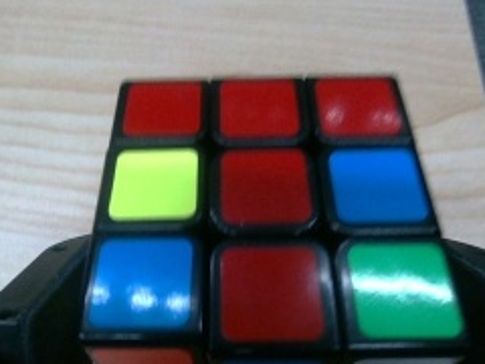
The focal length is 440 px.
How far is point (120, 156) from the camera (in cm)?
6.9
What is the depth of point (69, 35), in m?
0.189
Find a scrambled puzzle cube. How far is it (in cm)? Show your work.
Location: (273, 304)
Edge pixels: (91, 252), (439, 244)
Span in pixels = √((439 - 91)² + (252 - 244)²) = 348 px
Physical span ≈ 4.8 cm
Distance from the camera = focal length · physical span / span in pixels = 440 · 4.8 / 348 = 6.1 cm
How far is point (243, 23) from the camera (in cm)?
18.9
